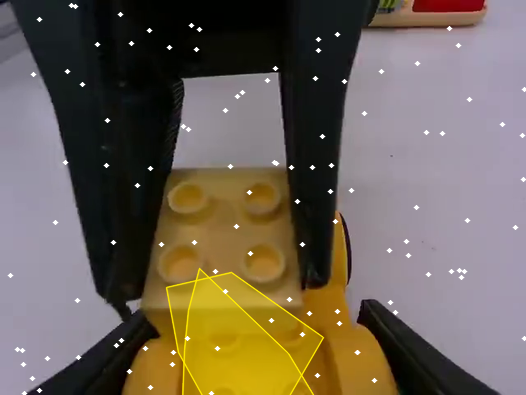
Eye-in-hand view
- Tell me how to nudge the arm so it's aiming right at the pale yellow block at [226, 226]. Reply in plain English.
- Adjust 0.009 m left and 0.036 m up.
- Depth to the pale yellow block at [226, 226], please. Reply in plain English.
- I'd say 0.072 m.
